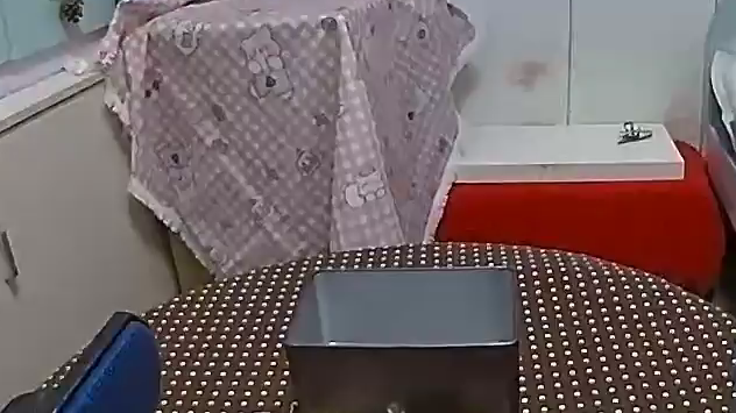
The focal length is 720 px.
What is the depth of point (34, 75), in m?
1.125
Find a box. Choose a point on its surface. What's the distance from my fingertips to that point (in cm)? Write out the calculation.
Where the fingertips would meet: pixel (450, 319), depth: about 12.9 cm
Box: pixel (418, 340), depth: about 41.0 cm
Forward = object depth - fingertip depth = 41.0 - 12.9 = 28.1 cm
Right of the fingertips: about -1.6 cm
Down from the fingertips: about 9.2 cm
Straight-line distance = sqrt(forward^2 + right^2 + down^2) = sqrt(28.1^2 + (-1.6)^2 + 9.2^2) = 29.6 cm
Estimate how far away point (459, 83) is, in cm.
193.9
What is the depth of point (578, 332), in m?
0.513
